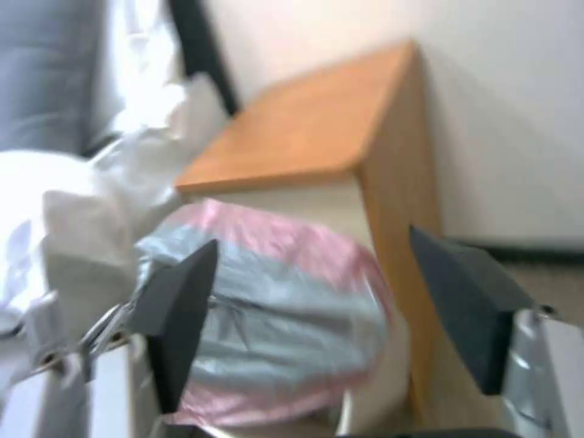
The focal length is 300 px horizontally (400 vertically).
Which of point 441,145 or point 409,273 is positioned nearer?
point 409,273

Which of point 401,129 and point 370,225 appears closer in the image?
point 370,225

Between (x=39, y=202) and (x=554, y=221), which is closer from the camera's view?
(x=39, y=202)

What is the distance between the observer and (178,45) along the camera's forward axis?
724 millimetres

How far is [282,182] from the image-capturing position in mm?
404

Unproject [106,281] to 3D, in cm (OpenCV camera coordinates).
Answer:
(-30.0, 7.4, 46.4)

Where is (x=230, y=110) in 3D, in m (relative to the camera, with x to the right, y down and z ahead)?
(-0.182, -0.232, 0.838)

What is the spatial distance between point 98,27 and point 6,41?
6.08 inches

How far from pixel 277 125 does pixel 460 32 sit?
13.86 inches

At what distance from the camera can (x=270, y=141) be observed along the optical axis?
0.499m

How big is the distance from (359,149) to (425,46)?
33.2 cm

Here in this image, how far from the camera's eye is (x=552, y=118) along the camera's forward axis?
526 millimetres

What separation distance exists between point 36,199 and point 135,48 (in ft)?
1.353

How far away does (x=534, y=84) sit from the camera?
20.29 inches

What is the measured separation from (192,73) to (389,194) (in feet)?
1.920

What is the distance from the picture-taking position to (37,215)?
33.8 centimetres

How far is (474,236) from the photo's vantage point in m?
0.714

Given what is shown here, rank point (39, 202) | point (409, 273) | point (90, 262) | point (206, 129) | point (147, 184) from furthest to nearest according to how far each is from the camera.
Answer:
point (206, 129), point (147, 184), point (409, 273), point (90, 262), point (39, 202)

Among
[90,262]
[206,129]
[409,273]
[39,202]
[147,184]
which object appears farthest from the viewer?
[206,129]

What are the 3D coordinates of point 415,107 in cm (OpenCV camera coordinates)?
(22.4, -15.6, 54.7)

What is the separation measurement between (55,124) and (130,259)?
278 millimetres

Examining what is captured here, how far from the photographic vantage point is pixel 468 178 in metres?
0.652

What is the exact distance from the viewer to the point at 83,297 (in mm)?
449
